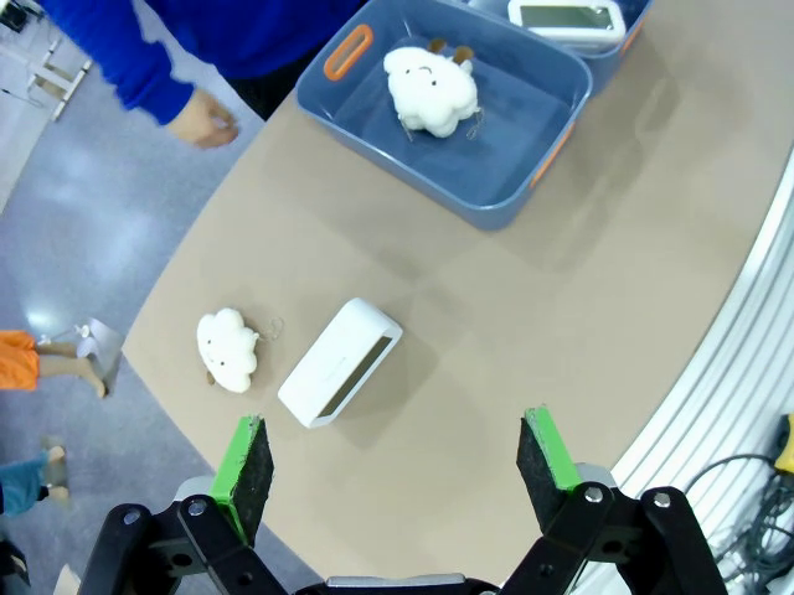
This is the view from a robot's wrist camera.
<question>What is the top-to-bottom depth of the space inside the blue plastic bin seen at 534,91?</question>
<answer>approx. 8 cm</answer>
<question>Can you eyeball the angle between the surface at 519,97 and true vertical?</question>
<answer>approx. 89°</answer>
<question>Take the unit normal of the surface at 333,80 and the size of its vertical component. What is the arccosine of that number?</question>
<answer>approx. 80°</answer>
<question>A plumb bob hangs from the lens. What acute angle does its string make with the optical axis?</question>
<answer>approx. 17°</answer>
